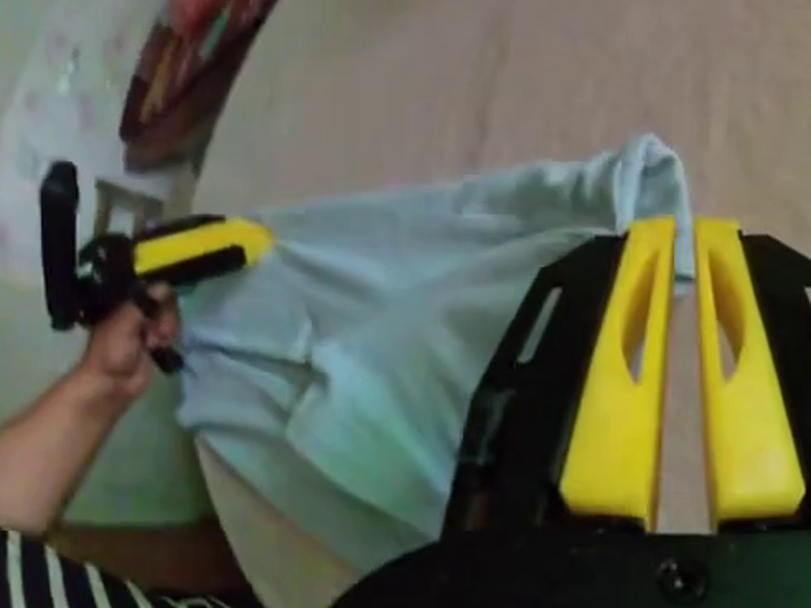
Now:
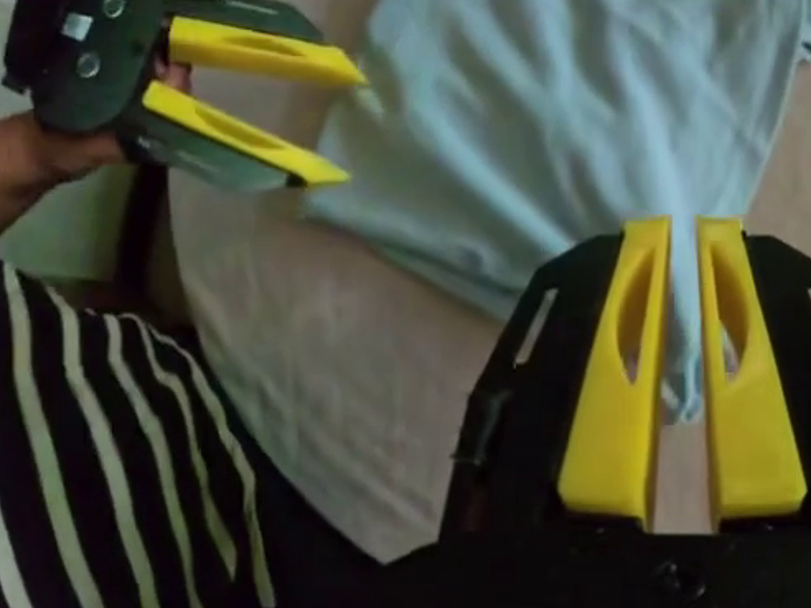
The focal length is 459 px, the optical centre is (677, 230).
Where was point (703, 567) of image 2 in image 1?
on the gripper
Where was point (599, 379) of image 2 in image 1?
moved
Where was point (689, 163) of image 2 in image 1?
hidden
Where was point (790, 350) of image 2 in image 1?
on the gripper
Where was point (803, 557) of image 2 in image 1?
on the gripper
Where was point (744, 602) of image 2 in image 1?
on the gripper
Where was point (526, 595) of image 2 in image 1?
on the gripper
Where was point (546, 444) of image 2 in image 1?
on the gripper
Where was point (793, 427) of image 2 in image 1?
on the gripper
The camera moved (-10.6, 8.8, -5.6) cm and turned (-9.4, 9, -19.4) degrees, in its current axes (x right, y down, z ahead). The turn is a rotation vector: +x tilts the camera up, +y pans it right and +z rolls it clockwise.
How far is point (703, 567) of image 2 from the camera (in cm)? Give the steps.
In image 1: it moves with the camera, so can't triangulate
Depth ≈ 4.6 cm
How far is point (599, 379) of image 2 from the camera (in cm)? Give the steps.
In image 1: it moved, so can't triangulate
Depth ≈ 7.5 cm
